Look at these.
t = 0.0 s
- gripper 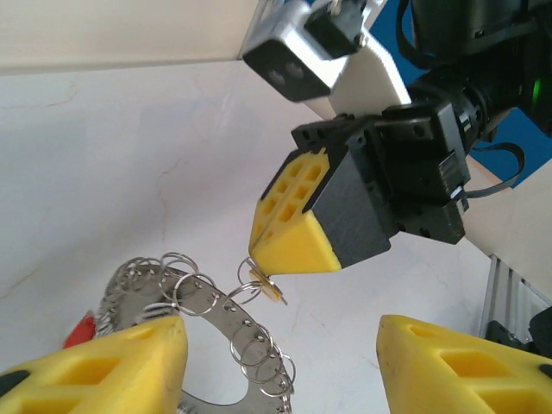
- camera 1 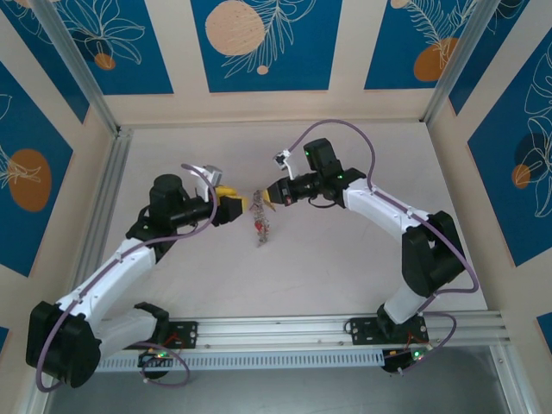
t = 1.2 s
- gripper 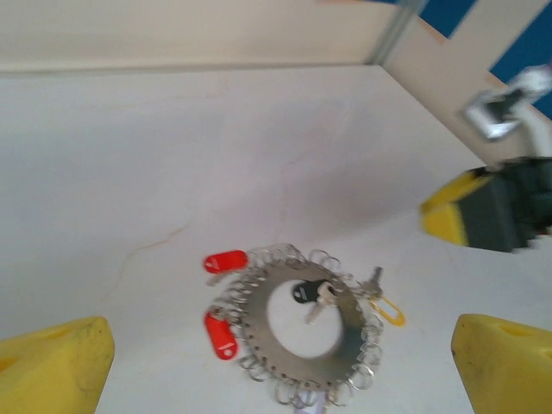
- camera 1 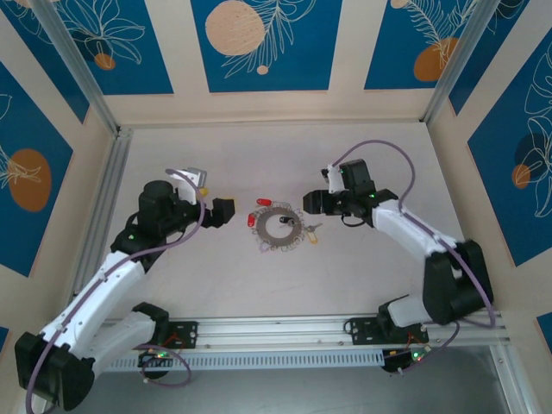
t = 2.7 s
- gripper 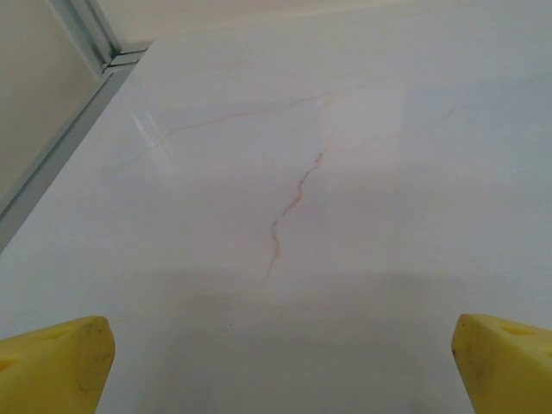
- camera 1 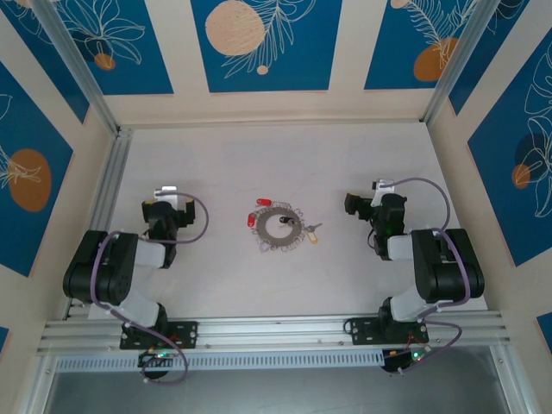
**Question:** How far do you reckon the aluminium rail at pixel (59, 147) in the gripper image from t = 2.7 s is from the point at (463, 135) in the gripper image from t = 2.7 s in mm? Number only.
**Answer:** 349

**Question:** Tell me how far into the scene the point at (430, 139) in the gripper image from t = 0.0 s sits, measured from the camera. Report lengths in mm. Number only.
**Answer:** 153

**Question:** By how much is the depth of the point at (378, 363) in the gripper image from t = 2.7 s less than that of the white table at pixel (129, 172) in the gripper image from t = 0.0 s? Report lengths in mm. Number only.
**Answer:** 284

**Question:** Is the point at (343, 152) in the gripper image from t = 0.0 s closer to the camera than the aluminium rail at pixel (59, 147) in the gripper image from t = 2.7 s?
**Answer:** Yes.

